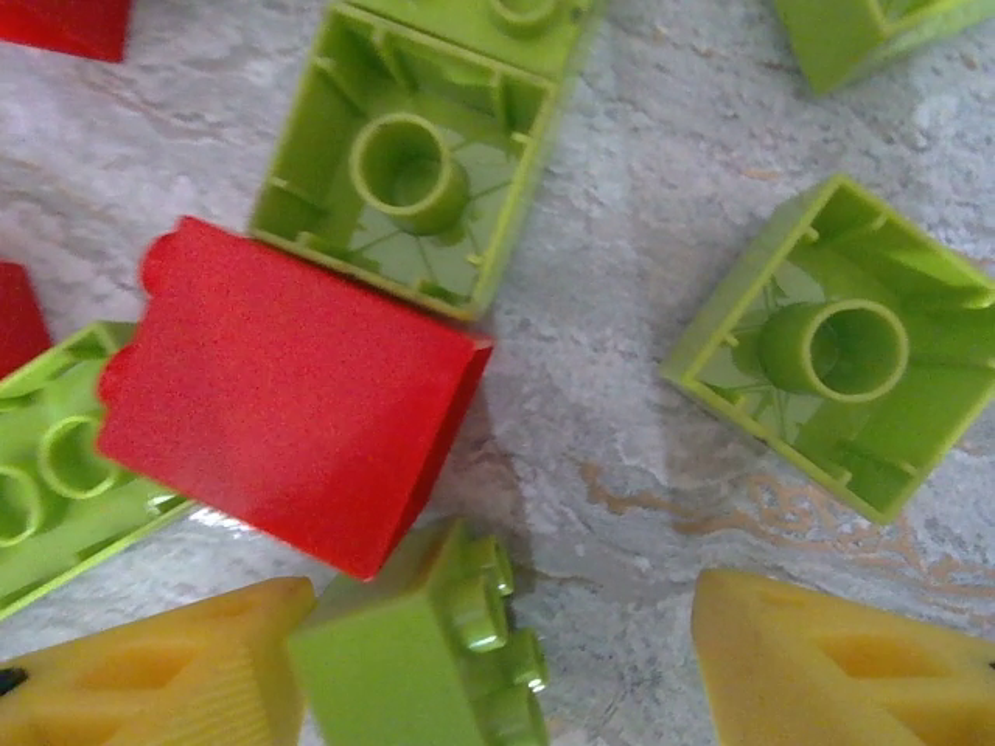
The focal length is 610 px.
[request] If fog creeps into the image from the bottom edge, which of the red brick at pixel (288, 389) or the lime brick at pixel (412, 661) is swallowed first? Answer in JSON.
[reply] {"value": "the lime brick"}
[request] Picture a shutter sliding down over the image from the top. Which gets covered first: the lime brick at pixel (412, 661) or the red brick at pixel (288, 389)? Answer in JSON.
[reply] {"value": "the red brick"}
